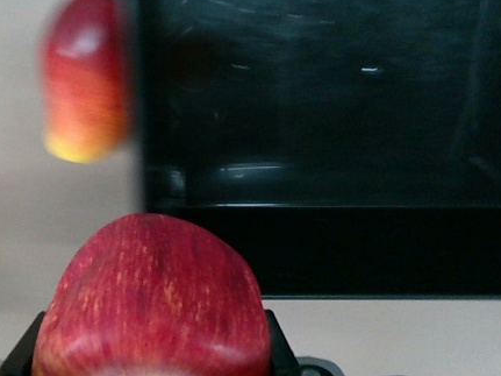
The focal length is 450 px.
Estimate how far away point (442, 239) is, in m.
0.34
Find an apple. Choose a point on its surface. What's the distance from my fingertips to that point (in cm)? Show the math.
Where the fingertips would meet: pixel (157, 329), depth ≈ 16.4 cm
Apple: pixel (152, 342), depth ≈ 11.7 cm
Ahead = object depth − fingertip depth = 11.7 − 16.4 = -4.7 cm
Right of the fingertips ≈ 0.2 cm
Down from the fingertips ≈ -1.4 cm
Straight-line distance = √(ahead² + right² + down²) = √((-4.7)² + 0.2² + (-1.4)²) = 4.9 cm
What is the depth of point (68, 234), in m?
0.39
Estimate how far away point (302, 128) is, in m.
0.34
